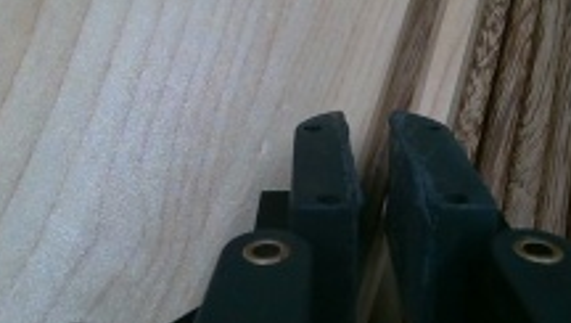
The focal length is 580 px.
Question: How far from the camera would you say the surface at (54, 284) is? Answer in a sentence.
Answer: The distance from the camera to the surface at (54, 284) comes out to 10.8 centimeters.

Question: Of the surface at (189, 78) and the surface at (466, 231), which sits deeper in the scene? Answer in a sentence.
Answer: Between the surface at (466, 231) and the surface at (189, 78), the one that lies farther from the camera is the surface at (189, 78).

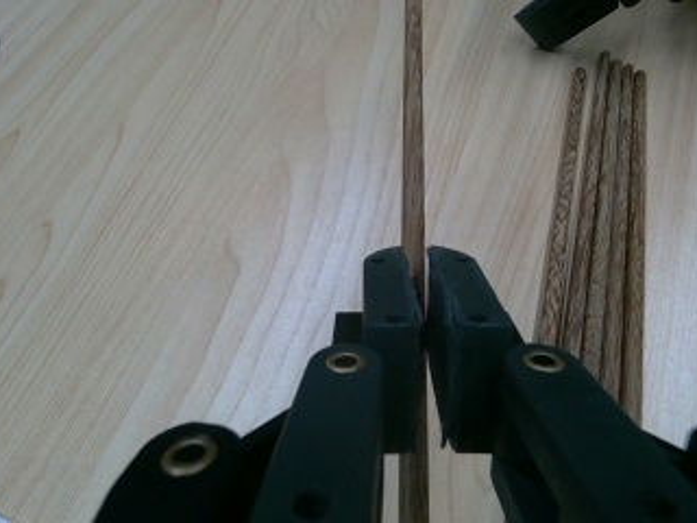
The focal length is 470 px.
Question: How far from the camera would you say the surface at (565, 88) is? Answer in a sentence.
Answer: The distance from the camera to the surface at (565, 88) comes out to 21.5 centimeters.

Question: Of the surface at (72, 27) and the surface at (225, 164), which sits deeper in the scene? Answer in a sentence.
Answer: Between the surface at (225, 164) and the surface at (72, 27), the one that lies farther from the camera is the surface at (72, 27).

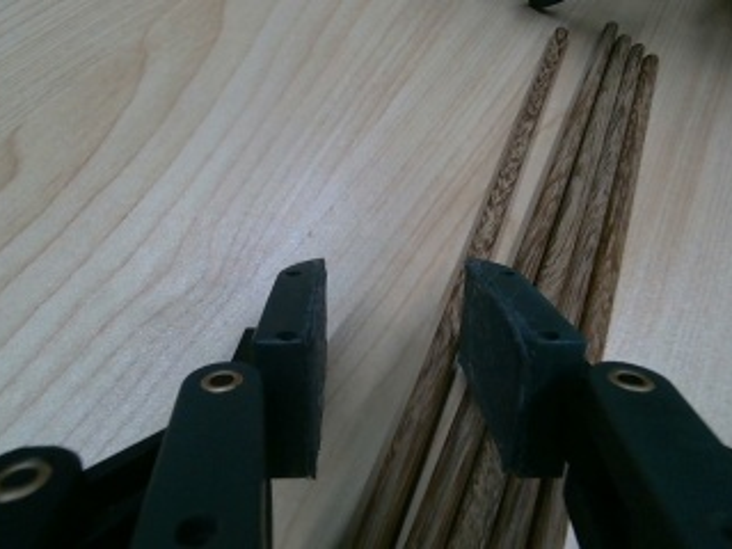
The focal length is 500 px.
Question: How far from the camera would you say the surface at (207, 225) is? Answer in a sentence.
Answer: The distance from the camera to the surface at (207, 225) comes out to 12.5 centimeters.

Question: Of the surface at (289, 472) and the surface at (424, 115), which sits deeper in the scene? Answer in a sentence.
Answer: Between the surface at (424, 115) and the surface at (289, 472), the one that lies farther from the camera is the surface at (424, 115).

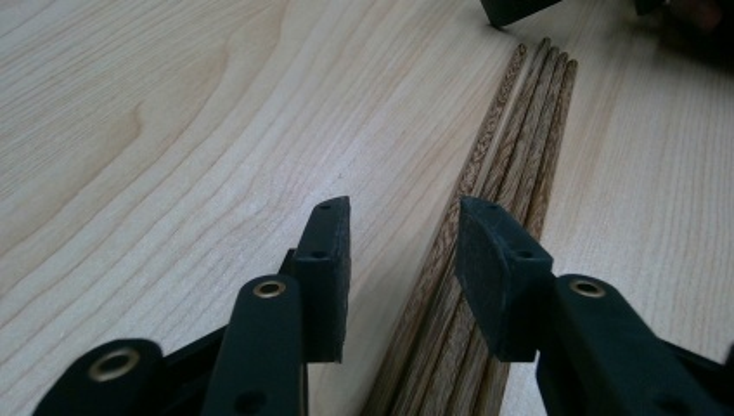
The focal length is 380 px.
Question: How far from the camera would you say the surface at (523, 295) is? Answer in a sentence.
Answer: The distance from the camera to the surface at (523, 295) comes out to 7.2 centimeters.

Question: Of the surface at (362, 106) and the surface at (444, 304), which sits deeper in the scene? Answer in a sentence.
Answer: Between the surface at (444, 304) and the surface at (362, 106), the one that lies farther from the camera is the surface at (362, 106).

